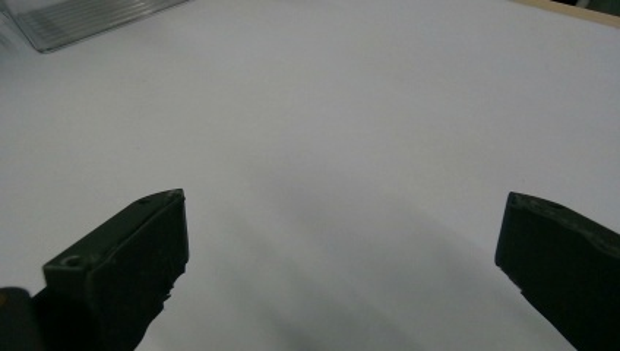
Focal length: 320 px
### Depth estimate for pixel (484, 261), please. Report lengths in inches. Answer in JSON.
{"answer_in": 5.7}

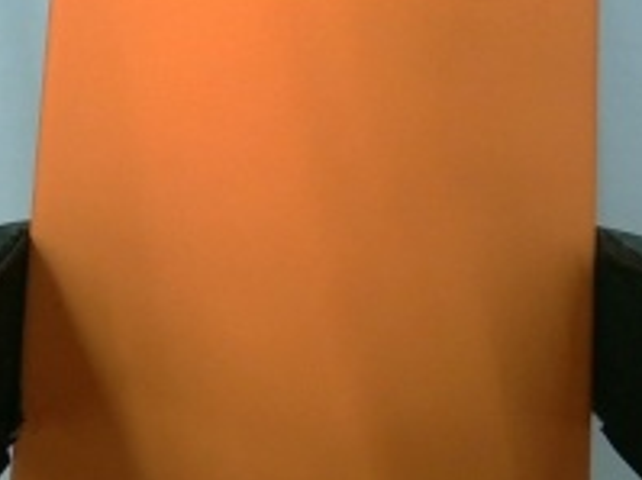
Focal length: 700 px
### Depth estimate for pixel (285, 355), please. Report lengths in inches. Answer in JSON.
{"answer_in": 3.2}

